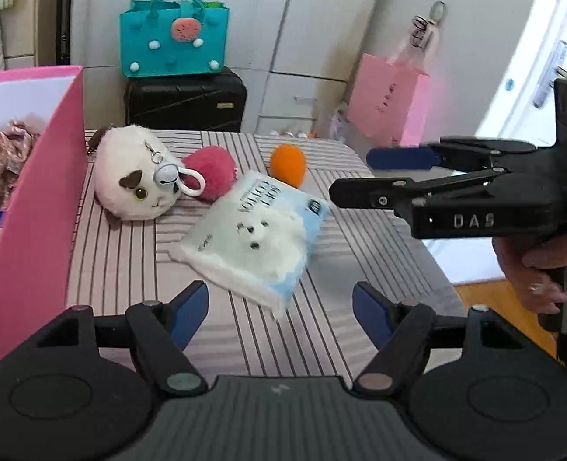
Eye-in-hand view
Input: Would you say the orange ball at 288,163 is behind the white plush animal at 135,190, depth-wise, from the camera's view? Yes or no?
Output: Yes.
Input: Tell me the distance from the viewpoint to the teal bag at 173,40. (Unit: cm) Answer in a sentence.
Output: The teal bag at 173,40 sits about 68.9 cm away.
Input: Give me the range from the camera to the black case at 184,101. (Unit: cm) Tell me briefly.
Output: Maybe 78.4 cm.
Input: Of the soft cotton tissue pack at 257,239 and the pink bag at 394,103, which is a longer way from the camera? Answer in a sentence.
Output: That would be the pink bag.
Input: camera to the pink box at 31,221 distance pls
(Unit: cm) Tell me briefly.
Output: Maybe 12.8 cm.
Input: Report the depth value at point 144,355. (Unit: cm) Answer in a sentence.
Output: That's 7.0 cm.
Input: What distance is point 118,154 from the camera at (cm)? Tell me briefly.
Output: Looks like 22.0 cm.
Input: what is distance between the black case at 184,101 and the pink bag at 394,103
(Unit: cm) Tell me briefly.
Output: About 58.9 cm.
